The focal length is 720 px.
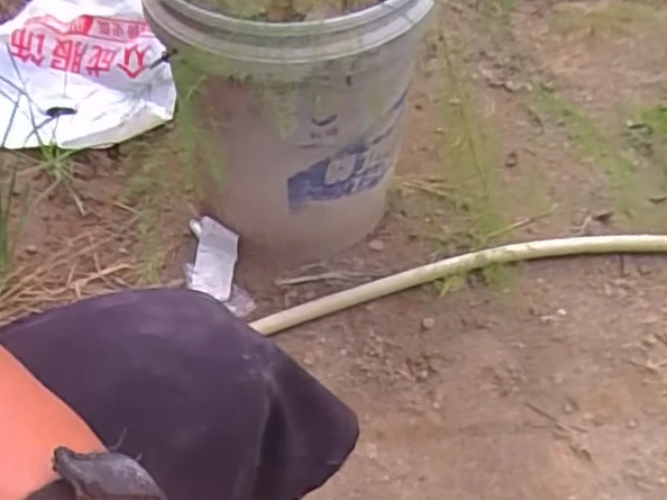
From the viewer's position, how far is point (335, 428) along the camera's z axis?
18.35 inches

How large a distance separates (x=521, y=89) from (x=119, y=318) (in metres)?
0.946

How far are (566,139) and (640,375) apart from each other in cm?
38.4

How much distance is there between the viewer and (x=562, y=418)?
82.1cm

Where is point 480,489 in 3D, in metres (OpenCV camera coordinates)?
(0.155, 0.256, 0.767)

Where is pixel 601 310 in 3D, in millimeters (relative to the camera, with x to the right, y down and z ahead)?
(326, 76, 908)

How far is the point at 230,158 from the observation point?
821 millimetres

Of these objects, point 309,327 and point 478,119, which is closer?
point 309,327

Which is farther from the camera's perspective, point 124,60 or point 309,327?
point 124,60

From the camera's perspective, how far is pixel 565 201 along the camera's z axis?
101.3 cm

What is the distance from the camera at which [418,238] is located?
0.982 metres

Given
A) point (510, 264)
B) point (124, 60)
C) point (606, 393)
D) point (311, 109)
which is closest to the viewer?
point (311, 109)

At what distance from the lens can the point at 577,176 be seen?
3.438 ft

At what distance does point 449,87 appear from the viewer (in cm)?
114.7

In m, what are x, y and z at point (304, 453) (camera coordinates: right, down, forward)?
(-0.019, 0.130, 0.453)

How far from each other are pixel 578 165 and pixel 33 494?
97.3cm

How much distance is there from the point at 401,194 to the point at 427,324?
196mm

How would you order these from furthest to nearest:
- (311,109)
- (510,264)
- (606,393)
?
(510,264)
(606,393)
(311,109)

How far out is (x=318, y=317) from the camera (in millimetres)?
895

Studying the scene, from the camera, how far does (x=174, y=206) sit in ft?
3.252

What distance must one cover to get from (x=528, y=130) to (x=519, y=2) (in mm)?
293

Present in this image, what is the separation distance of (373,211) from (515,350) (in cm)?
24.5

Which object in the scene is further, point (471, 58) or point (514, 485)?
point (471, 58)
